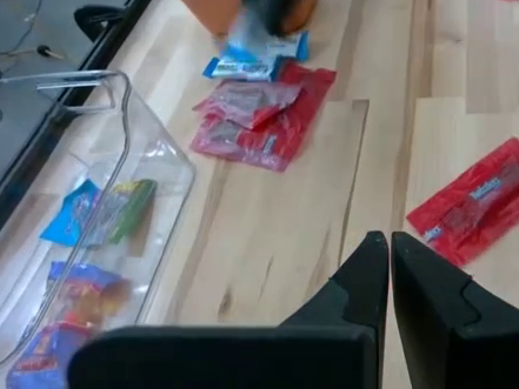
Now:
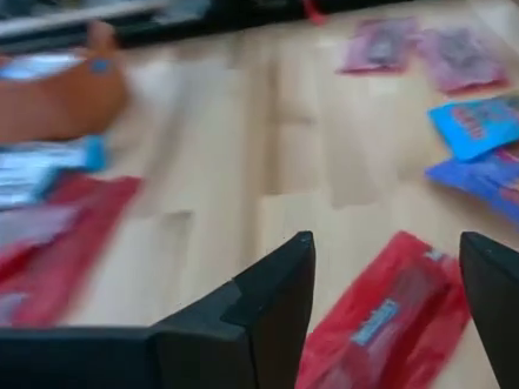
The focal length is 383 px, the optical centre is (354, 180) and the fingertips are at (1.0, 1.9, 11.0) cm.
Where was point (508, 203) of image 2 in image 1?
out of view
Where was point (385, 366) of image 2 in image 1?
[486, 213]
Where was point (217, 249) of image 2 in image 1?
[386, 129]
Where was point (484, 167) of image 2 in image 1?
out of view
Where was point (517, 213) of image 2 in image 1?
out of view
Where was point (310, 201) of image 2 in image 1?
[451, 105]
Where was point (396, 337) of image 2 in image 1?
[496, 199]
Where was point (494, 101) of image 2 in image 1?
out of view
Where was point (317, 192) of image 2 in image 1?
[457, 99]
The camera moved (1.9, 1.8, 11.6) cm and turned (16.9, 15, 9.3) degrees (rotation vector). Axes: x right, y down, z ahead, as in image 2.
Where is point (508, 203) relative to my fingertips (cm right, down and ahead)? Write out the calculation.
Match in image 1: out of view, so can't triangulate
Depth ≈ 20.1 cm
Right of the camera = (x − centre x) × depth ÷ focal length = (508 − 354) × 20.1 ÷ 383 = 8.1 cm
Down from the camera = (y − centre y) × depth ÷ focal length = (203 − 180) × 20.1 ÷ 383 = 1.2 cm
Offset = (right, down, depth) − fingertips = (8.1, 1.2, 20.1) − (1.0, 1.9, 11.0) = (7.1, -0.7, 9.1) cm
Between the fingers? no
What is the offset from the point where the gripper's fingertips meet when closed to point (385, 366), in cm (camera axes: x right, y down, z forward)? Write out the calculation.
Match in image 1: (486, 213)
Lens distortion: small
Without the rotation = (486, 213) rotated by (-16.9, -15, -9.3) degrees = (398, 313)
Parallax in y = 313 − 366 = -53 px
Pixels from centre = 313 − 180 = 133 px
Depth = (focal length × move down − pixels from centre × move ahead) ÷ parallax = (383 × 1.8 − 133 × 11.6) ÷ (-53) = (689.4 − 1542.8) ÷ (-53) = -853.4 ÷ (-53) = 16.1 cm
Right of the camera = (x − centre x) × depth ÷ focal length = (385 − 354) × 16.1 ÷ 383 = 1.3 cm
Down from the camera = (y − centre y) × depth ÷ focal length = (366 − 180) × 16.1 ÷ 383 = 7.8 cm
Offset = (right, down, depth) − fingertips = (1.3, 7.8, 16.1) − (1.0, 1.9, 11.0) = (0.3, 5.9, 5.1) cm
Between the fingers? no
